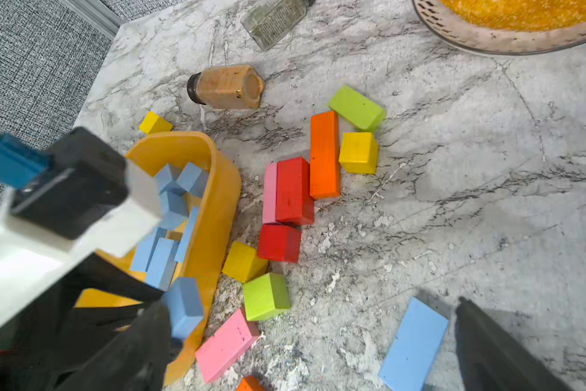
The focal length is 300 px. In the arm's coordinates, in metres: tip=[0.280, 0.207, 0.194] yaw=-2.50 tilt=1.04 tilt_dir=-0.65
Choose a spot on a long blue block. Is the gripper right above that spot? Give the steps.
Long blue block: pixel (162, 266)
Spot straight below the gripper: (407, 328)
Gap right in the picture: about -0.268 m
Gap up in the picture: about 0.058 m
Picture right, in the arm's axes = (cos(yaw), sin(yaw)) = (cos(-2.50), sin(-2.50)) = (-0.801, -0.598)
Picture up, in the arm's axes = (-sin(yaw), cos(yaw)) = (0.598, -0.801)
Move = gap right * picture right + gap up * picture up = -0.268 * (-0.801, -0.598) + 0.058 * (0.598, -0.801) = (0.249, 0.114) m
New position = tip + move = (0.280, 0.207) + (0.249, 0.114) = (0.529, 0.321) m
Length of the move = sqrt(0.249^2 + 0.114^2) = 0.274 m
Lined up (within 0.02 m)? 0.274 >= 0.02, so no
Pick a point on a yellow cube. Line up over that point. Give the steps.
Yellow cube: pixel (245, 266)
Spot straight below the gripper: (407, 328)
Gap right in the picture: about -0.144 m
Gap up in the picture: about 0.049 m
Picture right, in the arm's axes = (cos(yaw), sin(yaw)) = (cos(-2.50), sin(-2.50)) = (-0.801, -0.598)
Picture up, in the arm's axes = (-sin(yaw), cos(yaw)) = (0.598, -0.801)
Move = gap right * picture right + gap up * picture up = -0.144 * (-0.801, -0.598) + 0.049 * (0.598, -0.801) = (0.145, 0.047) m
New position = tip + move = (0.280, 0.207) + (0.145, 0.047) = (0.425, 0.254) m
Length of the move = sqrt(0.145^2 + 0.047^2) = 0.152 m
Lined up before moving (within 0.02 m)? 0.152 >= 0.02, so no
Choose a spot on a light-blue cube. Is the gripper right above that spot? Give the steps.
Light-blue cube: pixel (191, 180)
Spot straight below the gripper: (407, 328)
Gap right in the picture: about -0.232 m
Gap up in the picture: about 0.147 m
Picture right, in the arm's axes = (cos(yaw), sin(yaw)) = (cos(-2.50), sin(-2.50)) = (-0.801, -0.598)
Picture up, in the arm's axes = (-sin(yaw), cos(yaw)) = (0.598, -0.801)
Move = gap right * picture right + gap up * picture up = -0.232 * (-0.801, -0.598) + 0.147 * (0.598, -0.801) = (0.274, 0.021) m
New position = tip + move = (0.280, 0.207) + (0.274, 0.021) = (0.554, 0.228) m
Length of the move = sqrt(0.274^2 + 0.021^2) = 0.275 m
Lined up (within 0.02 m)? 0.275 >= 0.02, so no
